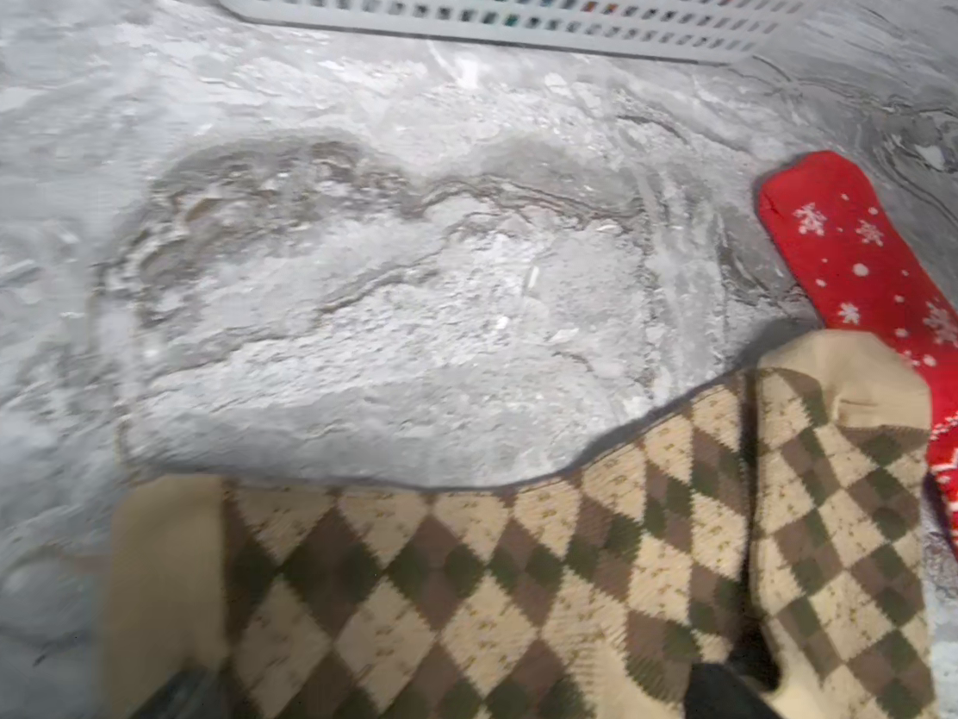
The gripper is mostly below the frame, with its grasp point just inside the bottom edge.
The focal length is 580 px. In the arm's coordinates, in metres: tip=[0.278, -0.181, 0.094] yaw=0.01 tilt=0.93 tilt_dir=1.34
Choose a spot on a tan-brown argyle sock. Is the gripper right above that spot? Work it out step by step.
Tan-brown argyle sock: pixel (444, 626)
Where the gripper would land: (375, 684)
Offset right in the picture ≈ 0.020 m
Offset up in the picture ≈ 0.015 m
Picture right, in the arm's axes = (cos(yaw), sin(yaw)) = (cos(0.01), sin(0.01)) = (1.000, 0.010)
Picture up, in the arm's axes = (-sin(yaw), cos(yaw)) = (-0.010, 1.000)
Move = offset right · picture right + offset up · picture up = 0.020 · (1.000, 0.010) + 0.015 · (-0.010, 1.000) = (0.020, 0.015) m
New position = tip + move = (0.278, -0.181) + (0.020, 0.015) = (0.298, -0.166) m
Length of the move = √(0.020² + 0.015²) = 0.025 m
Lined up (within 0.02 m)? 0.025 ≥ 0.02, so no
